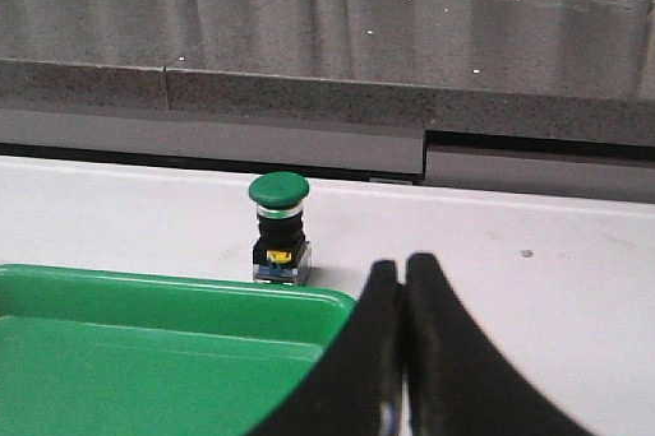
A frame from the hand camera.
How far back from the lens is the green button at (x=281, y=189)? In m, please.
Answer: 0.394m
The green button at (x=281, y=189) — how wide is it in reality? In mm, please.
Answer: 36mm
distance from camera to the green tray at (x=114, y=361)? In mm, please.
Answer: 360mm
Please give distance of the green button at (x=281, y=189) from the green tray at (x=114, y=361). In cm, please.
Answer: 13.3cm
